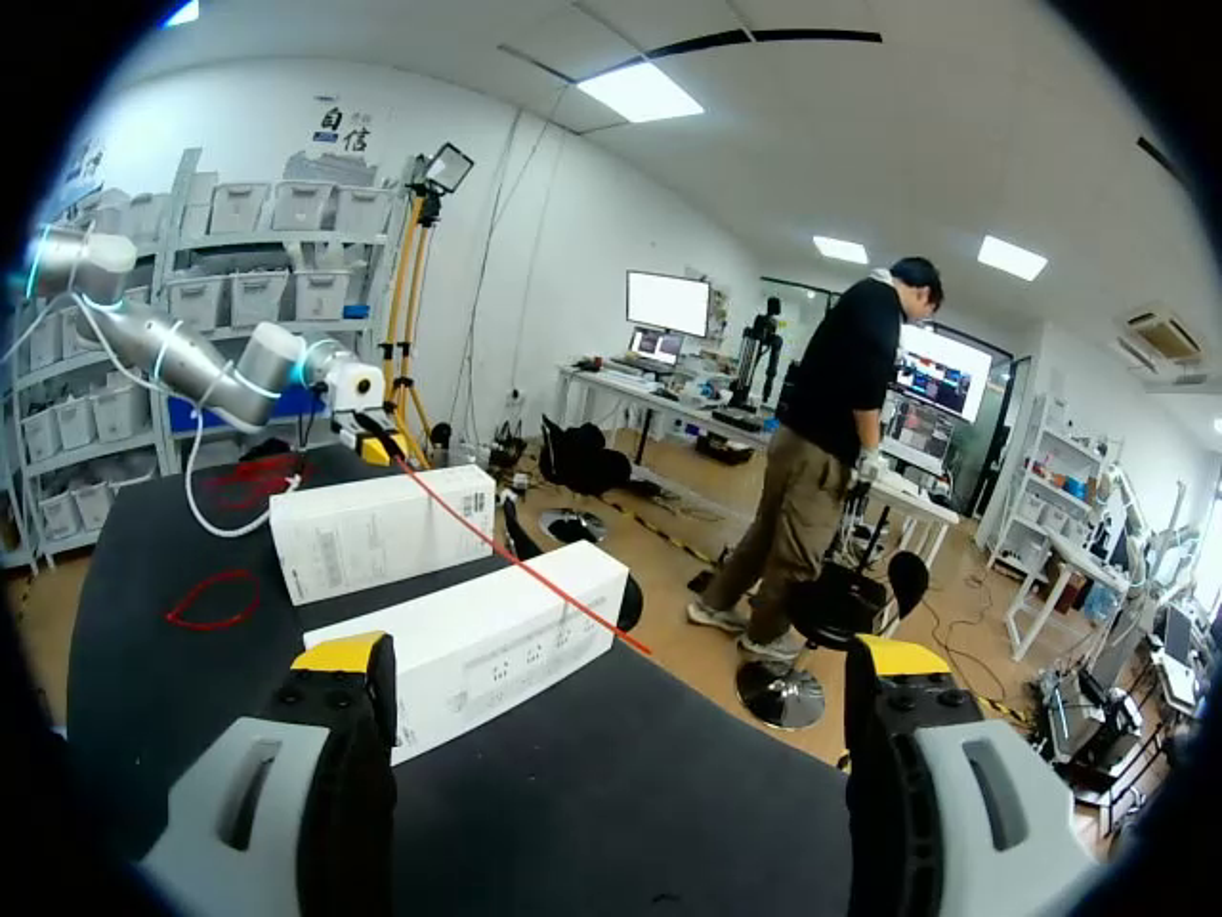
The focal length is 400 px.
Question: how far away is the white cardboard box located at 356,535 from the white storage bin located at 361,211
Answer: 183 cm.

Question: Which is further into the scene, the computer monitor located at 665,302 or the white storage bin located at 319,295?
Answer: The computer monitor.

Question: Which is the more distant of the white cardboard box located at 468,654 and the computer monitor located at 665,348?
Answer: The computer monitor.

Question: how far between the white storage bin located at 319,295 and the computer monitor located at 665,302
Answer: 199 cm.

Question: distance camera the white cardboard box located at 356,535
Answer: 36 cm.

